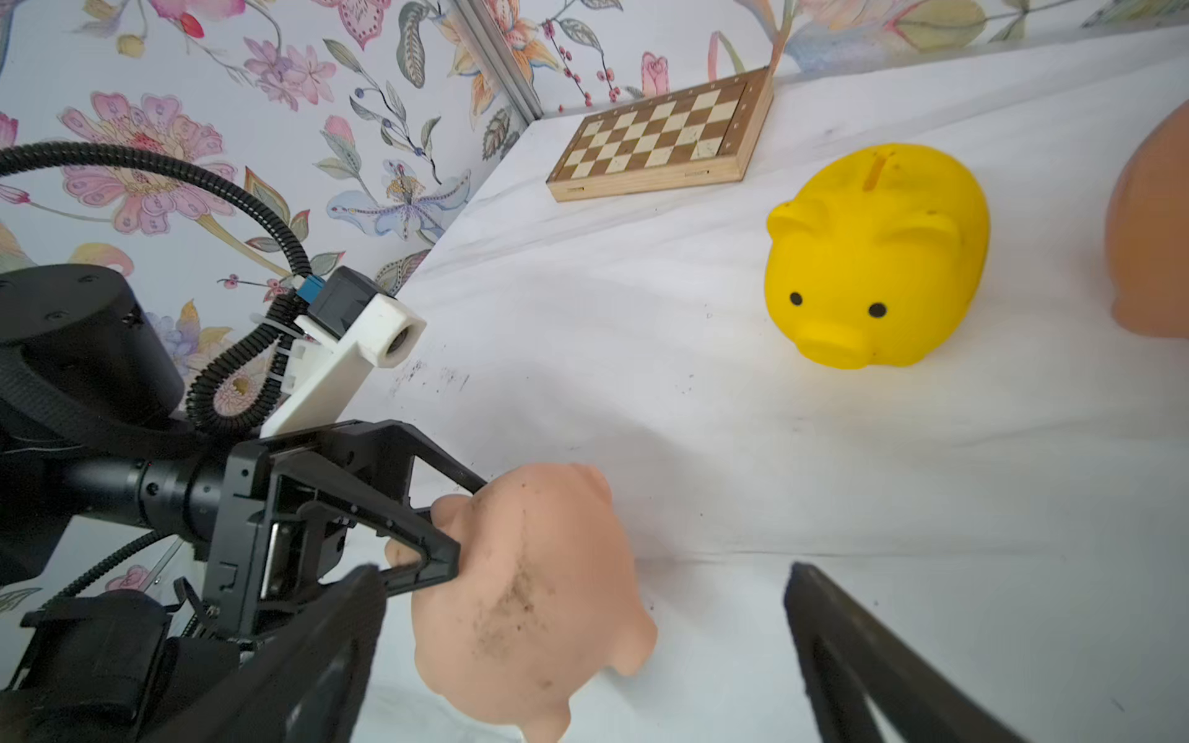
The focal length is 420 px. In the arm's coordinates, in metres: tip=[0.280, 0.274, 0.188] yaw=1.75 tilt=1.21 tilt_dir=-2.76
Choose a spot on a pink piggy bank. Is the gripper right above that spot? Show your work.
Pink piggy bank: at (539, 615)
Going straight down, the gripper lands at: (743, 668)
Offset right in the image ≈ -0.059 m
Offset up in the image ≈ 0.011 m
Image right, in the arm's axes = (cos(yaw), sin(yaw)) = (cos(1.75), sin(1.75)) = (-0.178, 0.984)
Image up, in the arm's axes = (-sin(yaw), cos(yaw)) = (-0.984, -0.178)
Move = offset right × image right + offset up × image up = -0.059 × (-0.178, 0.984) + 0.011 × (-0.984, -0.178) = (0.000, -0.060) m
Target = tip + move = (0.280, 0.274) + (0.000, -0.060) = (0.280, 0.214) m
Distance to move = √(0.000² + (-0.060)²) = 0.060 m
Lined up (within 0.02 m)? 0.060 ≥ 0.02, so no
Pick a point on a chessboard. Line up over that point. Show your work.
Chessboard: at (683, 137)
Going straight down, the gripper lands at: (743, 668)
Offset right in the image ≈ 0.048 m (measured parallel to the ground, though from here the point appears left of the landing spot)
Offset up in the image ≈ 0.416 m
Image right, in the arm's axes = (cos(yaw), sin(yaw)) = (cos(1.75), sin(1.75)) = (-0.178, 0.984)
Image up, in the arm's axes = (-sin(yaw), cos(yaw)) = (-0.984, -0.178)
Move = offset right × image right + offset up × image up = 0.048 × (-0.178, 0.984) + 0.416 × (-0.984, -0.178) = (-0.418, -0.027) m
Target = tip + move = (0.280, 0.274) + (-0.418, -0.027) = (-0.138, 0.247) m
Distance to move = √((-0.418)² + (-0.027)²) = 0.419 m
Lined up before moving (within 0.02 m)? 0.419 ≥ 0.02, so no
